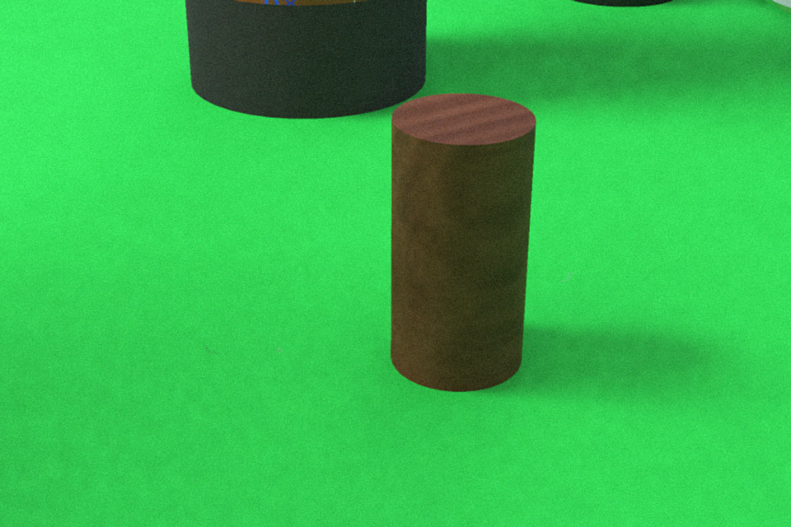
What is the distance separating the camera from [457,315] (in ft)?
0.886

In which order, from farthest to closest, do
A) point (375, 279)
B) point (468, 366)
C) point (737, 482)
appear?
point (375, 279)
point (468, 366)
point (737, 482)

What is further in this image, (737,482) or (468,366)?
(468,366)

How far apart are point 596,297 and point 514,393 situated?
0.166ft

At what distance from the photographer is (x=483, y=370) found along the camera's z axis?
0.278 m

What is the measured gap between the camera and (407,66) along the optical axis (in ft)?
1.449

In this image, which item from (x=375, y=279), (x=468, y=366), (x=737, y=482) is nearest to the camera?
(x=737, y=482)

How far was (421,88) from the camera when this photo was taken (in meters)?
0.458

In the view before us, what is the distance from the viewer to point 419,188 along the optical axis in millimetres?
260

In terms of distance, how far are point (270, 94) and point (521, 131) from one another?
0.184 metres

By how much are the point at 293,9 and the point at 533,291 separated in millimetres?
146

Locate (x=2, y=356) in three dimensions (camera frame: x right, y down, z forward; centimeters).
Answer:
(-9.2, 2.2, 29.1)

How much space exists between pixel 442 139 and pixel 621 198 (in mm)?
132

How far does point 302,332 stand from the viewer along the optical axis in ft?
0.991

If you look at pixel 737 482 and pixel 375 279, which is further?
pixel 375 279

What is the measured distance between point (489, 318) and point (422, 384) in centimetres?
2.3

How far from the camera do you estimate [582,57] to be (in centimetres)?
49.2

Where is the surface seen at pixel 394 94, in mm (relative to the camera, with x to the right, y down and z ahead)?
(0, -60, 440)

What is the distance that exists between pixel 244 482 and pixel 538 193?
15.9cm

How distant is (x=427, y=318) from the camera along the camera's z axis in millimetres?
273

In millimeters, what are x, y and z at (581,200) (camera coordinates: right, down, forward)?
(55, -19, 371)

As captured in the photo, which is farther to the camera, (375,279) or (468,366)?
(375,279)

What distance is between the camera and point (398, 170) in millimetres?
264
